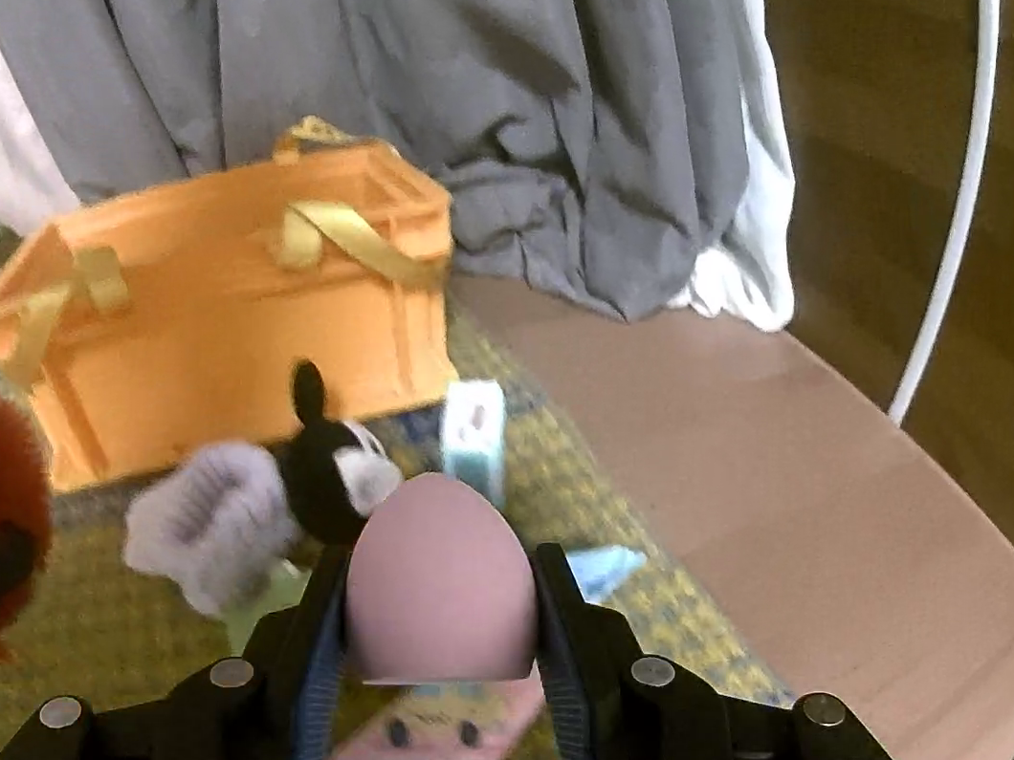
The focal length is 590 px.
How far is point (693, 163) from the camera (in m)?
0.413
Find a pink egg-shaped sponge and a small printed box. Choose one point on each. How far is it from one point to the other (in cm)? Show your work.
Pink egg-shaped sponge: pixel (440, 589), depth ≈ 9.7 cm
Small printed box: pixel (473, 436), depth ≈ 26.4 cm
Difference in the image plane ≈ 2.3 cm
Depth difference = 26.4 - 9.7 = 16.7 cm
Total distance = sqrt(difference in the image plane^2 + depth difference^2) = sqrt(2.3^2 + 16.7^2) = 16.9 cm
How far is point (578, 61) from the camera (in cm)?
41.4
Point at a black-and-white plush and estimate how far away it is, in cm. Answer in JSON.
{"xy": [335, 474], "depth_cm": 26.3}
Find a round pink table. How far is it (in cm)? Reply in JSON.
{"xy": [765, 474], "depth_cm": 33.2}
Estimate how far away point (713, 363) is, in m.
0.437
